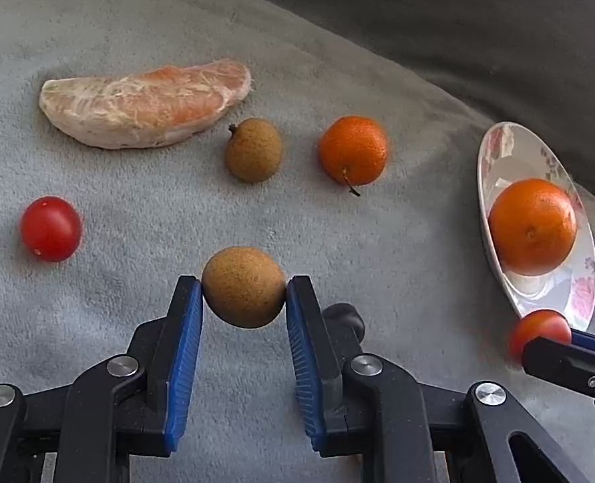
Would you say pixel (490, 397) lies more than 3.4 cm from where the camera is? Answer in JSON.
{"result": true}
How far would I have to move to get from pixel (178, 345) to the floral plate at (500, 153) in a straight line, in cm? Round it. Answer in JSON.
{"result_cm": 28}
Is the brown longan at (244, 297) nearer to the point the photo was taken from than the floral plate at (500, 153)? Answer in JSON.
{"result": true}
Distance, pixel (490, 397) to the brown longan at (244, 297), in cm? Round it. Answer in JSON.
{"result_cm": 7}
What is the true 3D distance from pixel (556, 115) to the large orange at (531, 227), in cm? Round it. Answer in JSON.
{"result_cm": 21}
